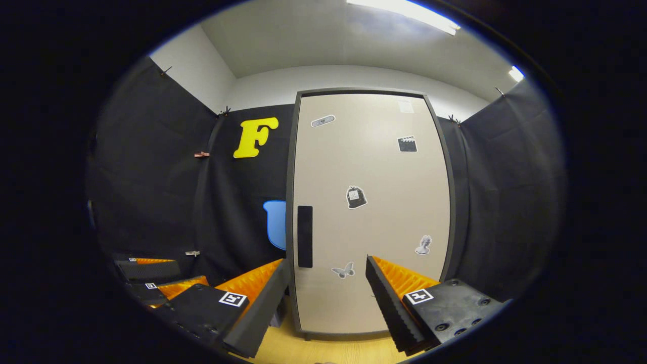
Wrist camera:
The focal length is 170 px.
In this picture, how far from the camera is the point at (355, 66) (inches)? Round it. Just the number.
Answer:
48
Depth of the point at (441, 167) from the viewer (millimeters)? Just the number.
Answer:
293
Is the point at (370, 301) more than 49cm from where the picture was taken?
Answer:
no
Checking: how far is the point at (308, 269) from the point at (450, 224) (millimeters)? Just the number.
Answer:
338
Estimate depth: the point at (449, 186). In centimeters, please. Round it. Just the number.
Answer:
28
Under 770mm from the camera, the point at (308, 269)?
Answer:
yes
